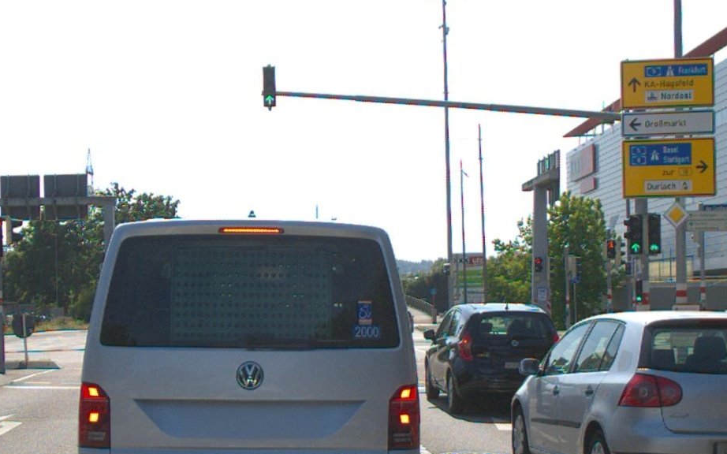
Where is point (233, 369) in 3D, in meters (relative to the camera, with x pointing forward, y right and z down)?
(6.37, -0.65, 0.68)

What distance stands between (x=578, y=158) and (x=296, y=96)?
6260 mm

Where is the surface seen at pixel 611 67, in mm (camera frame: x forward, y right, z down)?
(27923, 5318, -3251)

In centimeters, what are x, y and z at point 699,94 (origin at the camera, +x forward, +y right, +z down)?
(2775, 715, -267)

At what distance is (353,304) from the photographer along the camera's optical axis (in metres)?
6.44

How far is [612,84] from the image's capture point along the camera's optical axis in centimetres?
2789

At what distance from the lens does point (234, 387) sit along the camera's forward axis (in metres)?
6.34

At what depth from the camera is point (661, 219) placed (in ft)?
97.4

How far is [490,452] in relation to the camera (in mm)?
13325

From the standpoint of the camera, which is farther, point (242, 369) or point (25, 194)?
point (25, 194)

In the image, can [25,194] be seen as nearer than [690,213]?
No

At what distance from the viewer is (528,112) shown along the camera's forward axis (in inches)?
1098

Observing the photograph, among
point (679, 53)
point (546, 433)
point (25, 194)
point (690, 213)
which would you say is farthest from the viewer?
point (25, 194)

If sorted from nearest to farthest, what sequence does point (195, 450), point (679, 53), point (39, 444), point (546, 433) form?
1. point (195, 450)
2. point (546, 433)
3. point (39, 444)
4. point (679, 53)

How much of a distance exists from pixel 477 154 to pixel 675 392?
6709 centimetres

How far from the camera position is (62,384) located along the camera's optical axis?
77.7 ft

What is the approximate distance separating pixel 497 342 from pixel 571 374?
7.27 m

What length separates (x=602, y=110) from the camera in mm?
28189

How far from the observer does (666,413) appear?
911 cm

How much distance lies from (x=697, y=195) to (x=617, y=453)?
19.2 metres

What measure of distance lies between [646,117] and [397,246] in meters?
22.1

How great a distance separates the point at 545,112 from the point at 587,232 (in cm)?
4772

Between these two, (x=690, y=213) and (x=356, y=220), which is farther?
(x=690, y=213)
